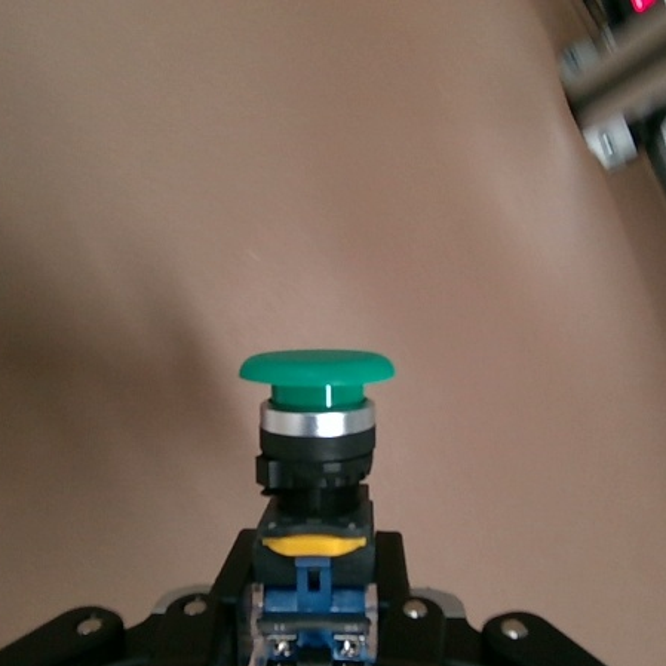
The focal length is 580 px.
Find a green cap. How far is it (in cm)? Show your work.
Position in the image: (322, 378)
Edges: (248, 380), (384, 380)
Span in pixels = 384 - 248 = 136 px
True span: about 3.4 cm
Depth = focal length * true span / span in pixels = 580 * 3.4 / 136 = 14.5 cm
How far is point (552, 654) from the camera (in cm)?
10.2
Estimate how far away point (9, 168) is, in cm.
28.5
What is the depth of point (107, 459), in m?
0.30
